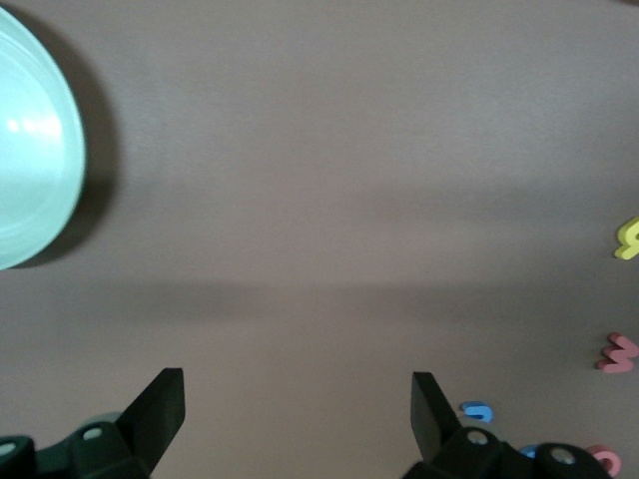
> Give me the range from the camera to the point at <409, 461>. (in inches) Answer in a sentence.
From the viewpoint of this photo, the point at <409, 461> is 14.2 in away.
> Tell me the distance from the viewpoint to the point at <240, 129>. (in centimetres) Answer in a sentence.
Looking through the camera, the point at <240, 129> is about 29.3 cm away.
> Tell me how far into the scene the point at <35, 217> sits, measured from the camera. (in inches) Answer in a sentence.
The point at <35, 217> sits 11.6 in from the camera.
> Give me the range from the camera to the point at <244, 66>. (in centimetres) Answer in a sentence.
The range from the camera to the point at <244, 66> is 28.4 cm.
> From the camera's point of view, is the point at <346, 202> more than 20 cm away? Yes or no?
yes
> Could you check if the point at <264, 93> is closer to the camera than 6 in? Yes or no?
no
